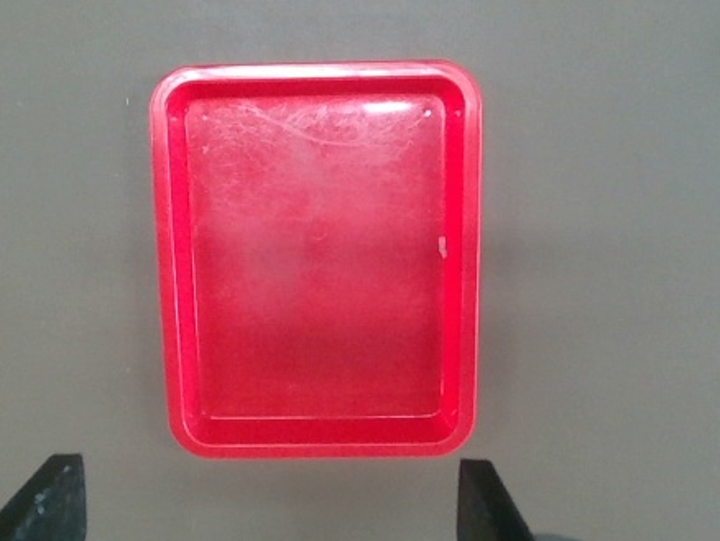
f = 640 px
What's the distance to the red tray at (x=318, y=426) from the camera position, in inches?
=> 22.6 inches
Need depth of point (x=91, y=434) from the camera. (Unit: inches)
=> 22.9 inches
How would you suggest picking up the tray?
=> Grip it by the raised rim.
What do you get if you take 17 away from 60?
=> Taking 17 away from 60 leaves 43.
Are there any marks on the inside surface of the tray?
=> Yes, it has fine, pale scratches, mostly toward the top.
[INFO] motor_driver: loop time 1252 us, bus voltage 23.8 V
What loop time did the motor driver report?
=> The motor driver reported a loop time of 1252 us.
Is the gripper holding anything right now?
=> No, its two dark fingertips are apart with nothing between them.
